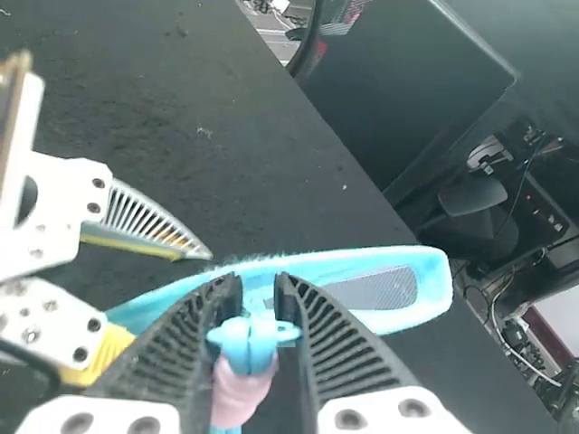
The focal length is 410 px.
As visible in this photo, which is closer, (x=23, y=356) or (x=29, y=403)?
(x=23, y=356)

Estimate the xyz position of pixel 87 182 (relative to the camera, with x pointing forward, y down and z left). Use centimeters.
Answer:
(15.4, -1.2, 7.4)

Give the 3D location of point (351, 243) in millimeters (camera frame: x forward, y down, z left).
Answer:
(457, 34, -75)

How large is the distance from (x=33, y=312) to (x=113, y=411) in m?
0.072

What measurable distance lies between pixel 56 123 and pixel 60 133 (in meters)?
0.012

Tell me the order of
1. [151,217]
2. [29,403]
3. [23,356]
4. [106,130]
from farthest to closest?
[106,130]
[29,403]
[151,217]
[23,356]

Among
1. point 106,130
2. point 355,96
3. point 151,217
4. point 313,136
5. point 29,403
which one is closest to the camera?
point 151,217

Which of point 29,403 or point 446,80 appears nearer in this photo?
point 29,403

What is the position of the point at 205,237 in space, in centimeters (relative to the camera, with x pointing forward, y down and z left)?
(37.9, 2.2, 7.3)

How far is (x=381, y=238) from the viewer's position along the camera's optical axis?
1.592ft

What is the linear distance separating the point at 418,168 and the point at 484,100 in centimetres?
15.5

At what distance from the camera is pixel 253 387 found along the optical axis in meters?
0.106

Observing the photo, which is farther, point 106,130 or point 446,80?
point 446,80

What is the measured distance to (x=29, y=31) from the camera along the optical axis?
417 mm

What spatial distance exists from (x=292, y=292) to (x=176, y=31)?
0.494 metres

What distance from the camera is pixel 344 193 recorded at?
0.499 m

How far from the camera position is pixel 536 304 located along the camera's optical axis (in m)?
1.482

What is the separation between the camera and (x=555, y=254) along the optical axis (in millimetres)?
1414

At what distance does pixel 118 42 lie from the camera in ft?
1.524

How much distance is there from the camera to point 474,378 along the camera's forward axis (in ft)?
1.412

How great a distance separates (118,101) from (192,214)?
14.5 cm

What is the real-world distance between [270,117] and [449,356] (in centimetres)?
33.9

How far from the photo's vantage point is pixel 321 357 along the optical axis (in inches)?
3.64
